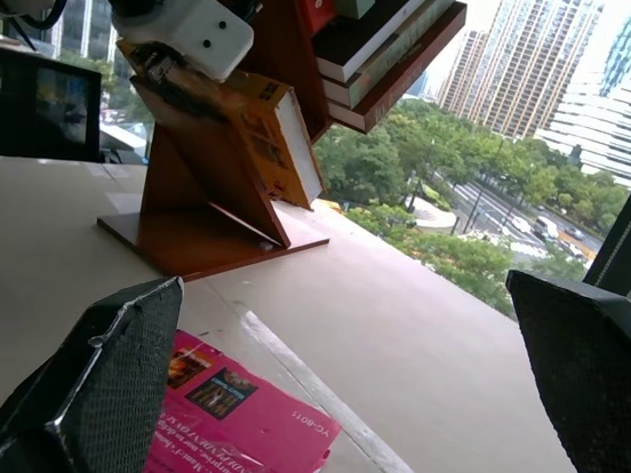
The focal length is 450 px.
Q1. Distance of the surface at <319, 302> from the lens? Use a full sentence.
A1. The surface at <319, 302> appears at a camera distance of 48.3 cm.

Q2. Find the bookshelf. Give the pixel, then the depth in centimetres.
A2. <213, 209>, 63.4 cm

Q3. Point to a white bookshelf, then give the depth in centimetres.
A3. I can't find the white bookshelf in this picture.

